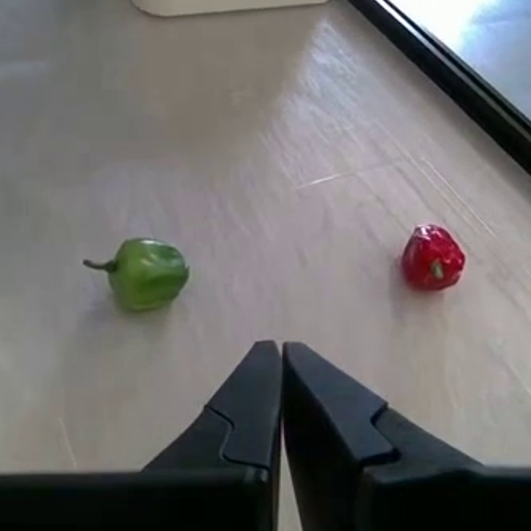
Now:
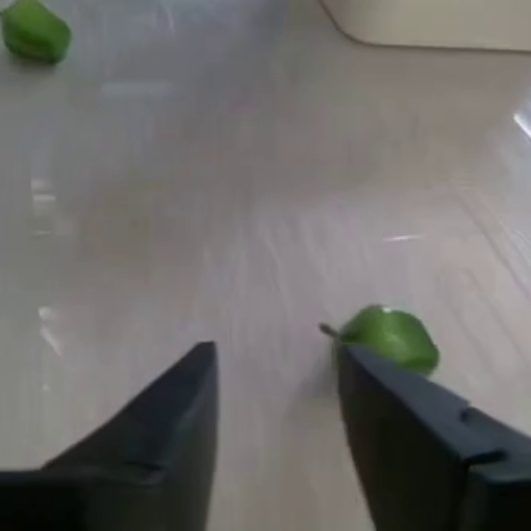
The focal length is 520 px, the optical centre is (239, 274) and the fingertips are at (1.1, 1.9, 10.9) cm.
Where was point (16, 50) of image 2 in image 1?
out of view
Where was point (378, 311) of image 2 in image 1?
[137, 243]
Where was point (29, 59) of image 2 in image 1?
out of view
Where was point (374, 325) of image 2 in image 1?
[131, 254]
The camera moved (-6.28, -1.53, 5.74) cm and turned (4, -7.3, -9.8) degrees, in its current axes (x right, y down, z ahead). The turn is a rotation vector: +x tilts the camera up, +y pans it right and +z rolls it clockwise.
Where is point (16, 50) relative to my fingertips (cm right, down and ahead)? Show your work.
In image 1: out of view, so can't triangulate
Estimated depth ≈ 26.5 cm
Right of the camera ≈ -11.5 cm
Down from the camera ≈ -11.5 cm
Offset = (right, down, depth) − fingertips = (-11.5, -11.5, 26.5) − (1.1, 1.9, 10.9) = (-12.6, -13.4, 15.6) cm
Between the fingers? no
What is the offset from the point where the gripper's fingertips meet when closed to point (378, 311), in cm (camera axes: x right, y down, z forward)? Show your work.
In image 1: (137, 243)
Lens distortion: small
Without the rotation = (137, 243) rotated by (-4, 7.3, 9.8) degrees = (208, 268)
Parallax in x = 208 − 378 = -170 px
Pixels from centre = 208 − 239 = -31 px
Depth = (focal length × move right − pixels from centre × move ahead) ÷ parallax = (520 × (-6.28) − (-31) × 5.74) ÷ (-170) = (-3265.6 − (-177.94)) ÷ (-170) = -3087.66 ÷ (-170) = 18.2 cm
Right of the camera = (x − centre x) × depth ÷ focal length = (378 − 239) × 18.2 ÷ 520 = 4.9 cm
Down from the camera = (y − centre y) × depth ÷ focal length = (311 − 274) × 18.2 ÷ 520 = 1.3 cm
Offset = (right, down, depth) − fingertips = (4.9, 1.3, 18.2) − (1.1, 1.9, 10.9) = (3.8, -0.6, 7.3) cm
Between the fingers? no
